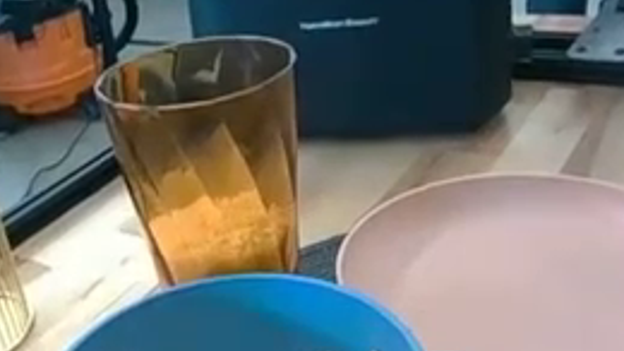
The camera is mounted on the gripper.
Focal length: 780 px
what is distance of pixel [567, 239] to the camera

Around 479 millimetres.

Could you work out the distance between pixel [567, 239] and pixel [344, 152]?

Roughly 200 millimetres.

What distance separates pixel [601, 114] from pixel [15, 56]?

2748 millimetres or so.

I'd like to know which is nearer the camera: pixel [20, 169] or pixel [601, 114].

Pixel [601, 114] is closer.

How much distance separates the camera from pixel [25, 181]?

Roughly 2656 millimetres.

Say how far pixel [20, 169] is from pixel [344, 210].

Somewhere around 2452 millimetres.

